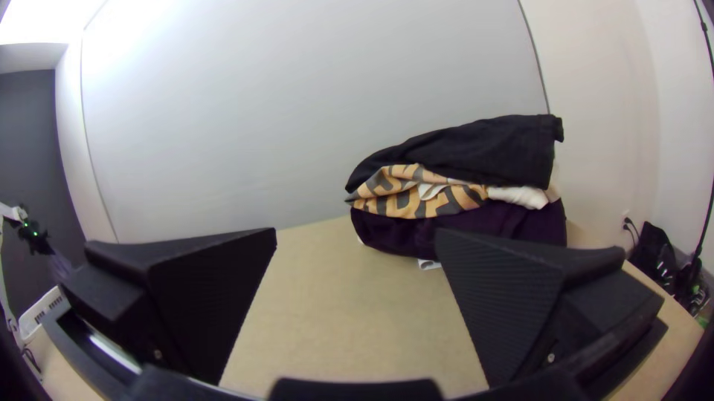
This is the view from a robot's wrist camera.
<question>Depth to pixel (459, 95), please. I need it in centimeters.</question>
<answer>62.2 cm</answer>
<question>Is it the case that pixel (394, 82) is closer to the camera than pixel (472, 310)? Answer yes or no.</question>
<answer>No</answer>
<question>What's the depth of pixel (191, 186) in this frame? I need it in centimeters.</question>
<answer>71.6 cm</answer>
<question>What's the distance from my viewpoint to pixel (305, 120)? I need it in centimeters.</question>
<answer>65.4 cm</answer>
